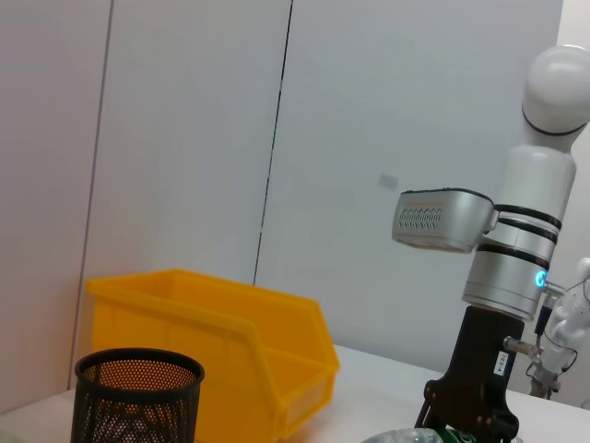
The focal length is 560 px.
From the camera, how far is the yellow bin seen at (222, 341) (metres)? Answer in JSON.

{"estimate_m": 0.47}

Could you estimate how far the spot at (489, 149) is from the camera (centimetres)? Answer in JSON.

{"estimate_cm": 82}

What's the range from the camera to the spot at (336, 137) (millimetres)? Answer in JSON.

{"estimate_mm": 890}

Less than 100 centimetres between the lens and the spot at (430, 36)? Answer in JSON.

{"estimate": true}

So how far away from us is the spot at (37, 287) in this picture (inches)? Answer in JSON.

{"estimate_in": 20}

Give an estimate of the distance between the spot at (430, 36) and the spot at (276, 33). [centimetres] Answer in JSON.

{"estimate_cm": 23}

